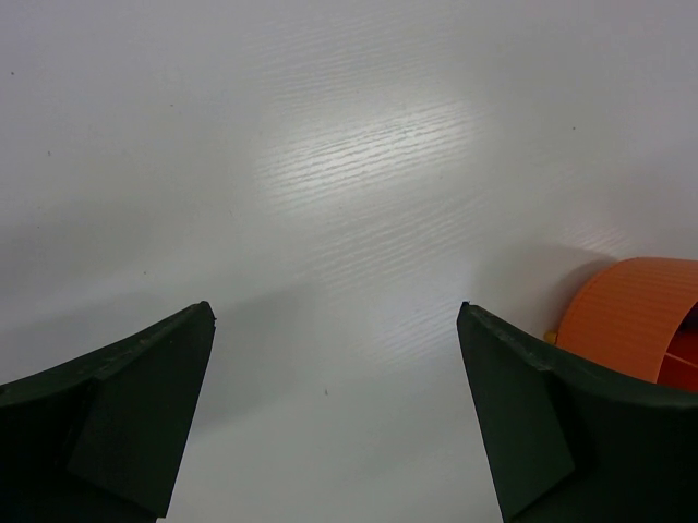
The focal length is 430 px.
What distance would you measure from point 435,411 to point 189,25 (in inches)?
11.39

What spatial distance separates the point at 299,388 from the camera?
0.273 meters

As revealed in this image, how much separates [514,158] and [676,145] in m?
0.161

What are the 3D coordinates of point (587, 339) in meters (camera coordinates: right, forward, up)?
(0.158, 0.286, -0.052)

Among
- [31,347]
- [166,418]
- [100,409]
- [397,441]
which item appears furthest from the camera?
[397,441]

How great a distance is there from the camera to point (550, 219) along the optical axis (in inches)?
12.52

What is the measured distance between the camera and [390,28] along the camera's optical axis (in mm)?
264

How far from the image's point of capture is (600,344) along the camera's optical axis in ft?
0.904

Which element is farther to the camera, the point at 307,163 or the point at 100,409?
the point at 307,163

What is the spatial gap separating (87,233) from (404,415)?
0.749 ft

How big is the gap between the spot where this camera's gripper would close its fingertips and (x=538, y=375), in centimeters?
7.7

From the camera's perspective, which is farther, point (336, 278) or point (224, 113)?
point (336, 278)

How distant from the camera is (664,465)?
56 millimetres

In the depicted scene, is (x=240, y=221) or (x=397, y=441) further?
(x=397, y=441)

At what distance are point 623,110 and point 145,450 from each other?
14.94 inches

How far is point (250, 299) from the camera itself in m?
0.257

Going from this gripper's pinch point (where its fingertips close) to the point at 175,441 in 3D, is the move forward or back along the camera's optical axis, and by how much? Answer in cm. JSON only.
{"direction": "back", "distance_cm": 3.1}

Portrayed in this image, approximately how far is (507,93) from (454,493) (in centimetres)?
29.5

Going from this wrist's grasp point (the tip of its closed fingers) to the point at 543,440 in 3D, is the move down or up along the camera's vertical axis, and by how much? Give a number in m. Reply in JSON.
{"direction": "down", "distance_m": 0.017}

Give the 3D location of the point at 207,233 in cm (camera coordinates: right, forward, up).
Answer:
(-8.3, 24.5, 1.6)

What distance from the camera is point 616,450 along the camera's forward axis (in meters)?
0.061

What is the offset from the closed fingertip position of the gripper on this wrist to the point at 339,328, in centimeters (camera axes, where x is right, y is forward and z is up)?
(-0.2, 12.8, -2.4)

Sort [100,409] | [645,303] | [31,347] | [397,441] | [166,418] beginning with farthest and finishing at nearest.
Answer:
[397,441]
[645,303]
[31,347]
[166,418]
[100,409]

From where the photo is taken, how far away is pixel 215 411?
0.848 feet

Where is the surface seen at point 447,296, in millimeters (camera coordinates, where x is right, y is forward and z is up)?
(66, 299, -24)

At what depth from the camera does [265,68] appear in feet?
0.800

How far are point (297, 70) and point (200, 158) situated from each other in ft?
0.252
